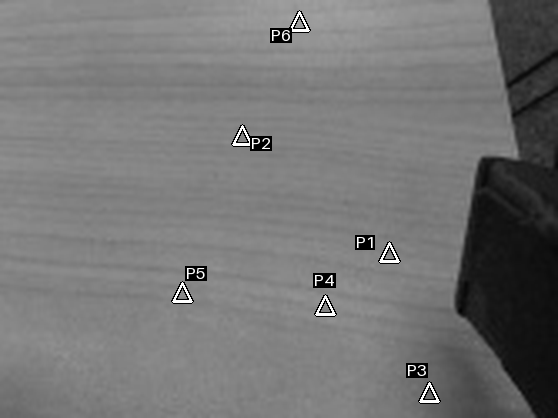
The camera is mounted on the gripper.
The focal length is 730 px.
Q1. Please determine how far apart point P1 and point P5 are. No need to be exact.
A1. The distance separating point P1 and point P5 is roughly 35mm.

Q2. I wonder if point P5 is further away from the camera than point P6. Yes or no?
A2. no

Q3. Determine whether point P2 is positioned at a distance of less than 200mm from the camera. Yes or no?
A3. yes

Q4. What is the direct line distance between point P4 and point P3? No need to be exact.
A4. The distance separating point P4 and point P3 is roughly 19mm.

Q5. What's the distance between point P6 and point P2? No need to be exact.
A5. The actual distance between point P6 and point P2 is close to 31mm.

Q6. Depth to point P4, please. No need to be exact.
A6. From where the picture was taken, point P4 is about 123mm away.

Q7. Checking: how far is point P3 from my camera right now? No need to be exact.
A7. Measured from the camera, point P3 is 117mm away.

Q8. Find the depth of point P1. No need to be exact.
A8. From the viewpoint of this photo, point P1 is 128mm away.

